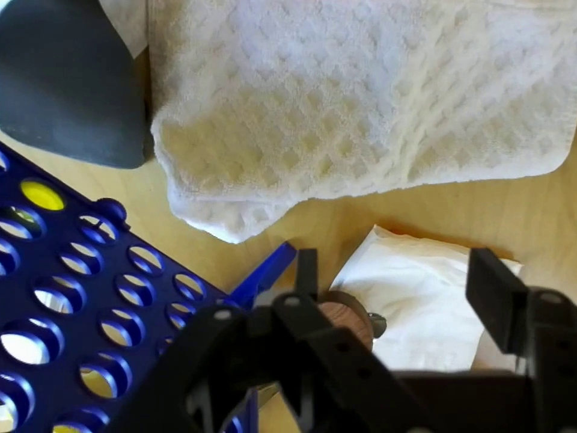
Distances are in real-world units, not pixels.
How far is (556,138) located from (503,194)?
59 mm

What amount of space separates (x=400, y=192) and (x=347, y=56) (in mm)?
118

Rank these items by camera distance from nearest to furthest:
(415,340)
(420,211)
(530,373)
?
(530,373)
(420,211)
(415,340)

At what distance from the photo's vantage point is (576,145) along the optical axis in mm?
340

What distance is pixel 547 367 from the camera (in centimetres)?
8.5

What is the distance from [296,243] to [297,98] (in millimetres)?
124

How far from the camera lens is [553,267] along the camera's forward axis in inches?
15.77

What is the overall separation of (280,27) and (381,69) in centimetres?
7.1

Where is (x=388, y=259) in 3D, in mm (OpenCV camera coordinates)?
(85, 37, 371)

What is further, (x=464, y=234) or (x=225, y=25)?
(x=464, y=234)

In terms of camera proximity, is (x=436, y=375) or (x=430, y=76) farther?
(x=430, y=76)

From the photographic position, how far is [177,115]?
0.305m

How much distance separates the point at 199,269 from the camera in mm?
379

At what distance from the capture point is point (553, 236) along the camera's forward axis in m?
0.382

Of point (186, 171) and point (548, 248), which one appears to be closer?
point (186, 171)

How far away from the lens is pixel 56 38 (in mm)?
258

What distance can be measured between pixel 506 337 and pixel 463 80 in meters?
0.225

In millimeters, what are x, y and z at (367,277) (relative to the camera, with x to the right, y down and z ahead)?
(70, 54, 384)

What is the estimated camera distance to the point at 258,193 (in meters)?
0.304

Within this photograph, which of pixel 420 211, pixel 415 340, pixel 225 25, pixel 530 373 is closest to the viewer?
pixel 530 373

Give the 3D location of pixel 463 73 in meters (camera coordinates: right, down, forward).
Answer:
(0.122, -0.100, 0.301)

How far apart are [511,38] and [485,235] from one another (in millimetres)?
164

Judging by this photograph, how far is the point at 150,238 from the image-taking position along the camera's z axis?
36.2cm
